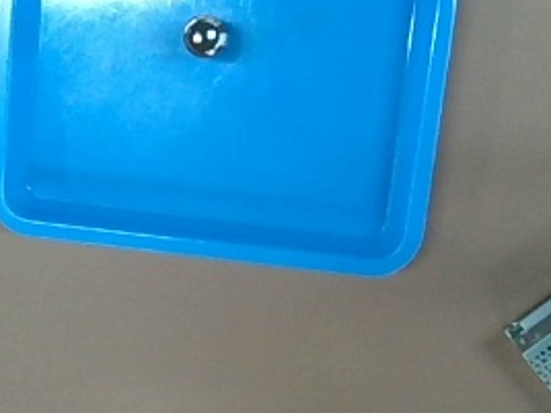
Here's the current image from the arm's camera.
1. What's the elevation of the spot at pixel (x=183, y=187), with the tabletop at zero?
0.0 centimetres
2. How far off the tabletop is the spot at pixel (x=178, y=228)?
1.6 centimetres
